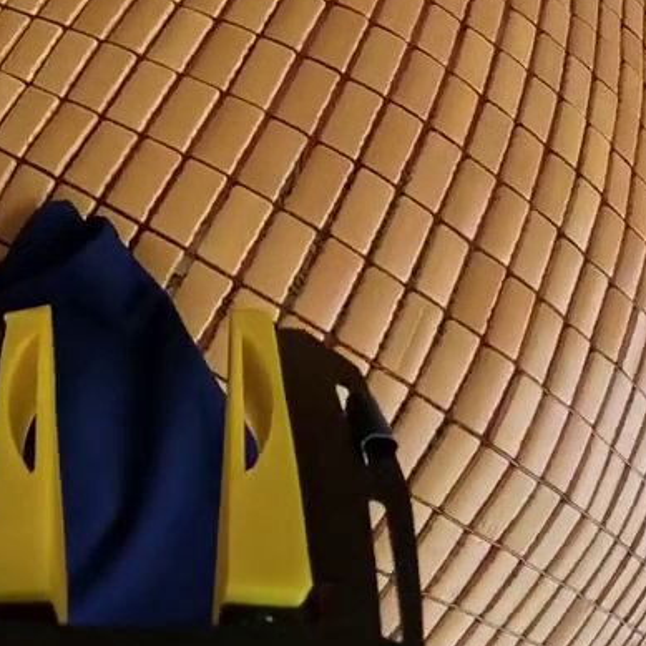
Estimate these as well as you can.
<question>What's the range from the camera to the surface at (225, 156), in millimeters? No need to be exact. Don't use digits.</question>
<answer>Two hundred millimetres.</answer>
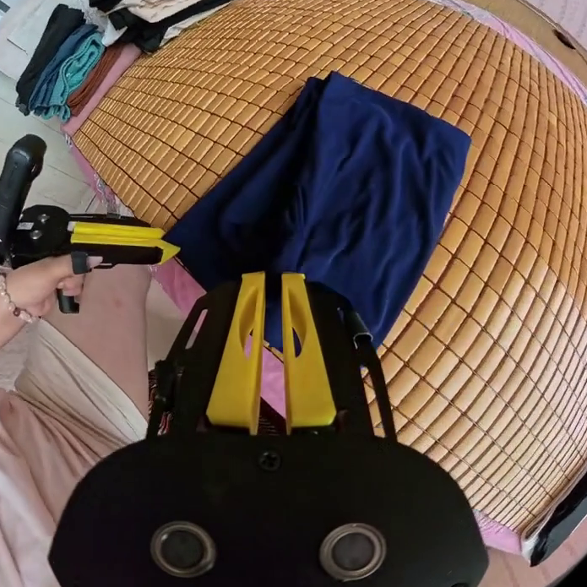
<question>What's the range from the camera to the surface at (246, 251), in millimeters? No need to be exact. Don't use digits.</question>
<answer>One hundred eighty-nine millimetres.</answer>
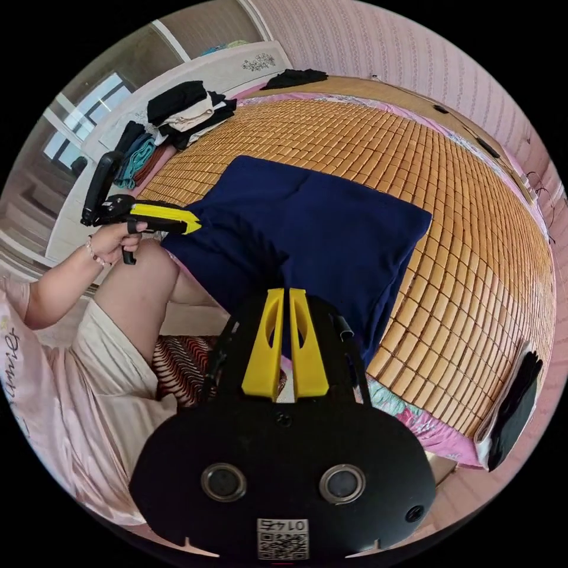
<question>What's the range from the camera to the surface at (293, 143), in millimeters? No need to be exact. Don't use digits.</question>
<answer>Three hundred thirty-three millimetres.</answer>
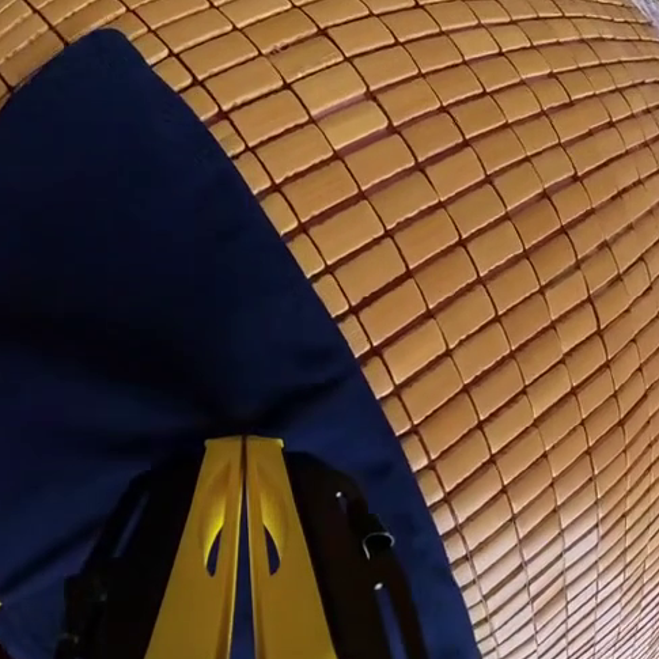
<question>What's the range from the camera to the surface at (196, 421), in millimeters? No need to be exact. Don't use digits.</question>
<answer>One hundred fifty-three millimetres.</answer>
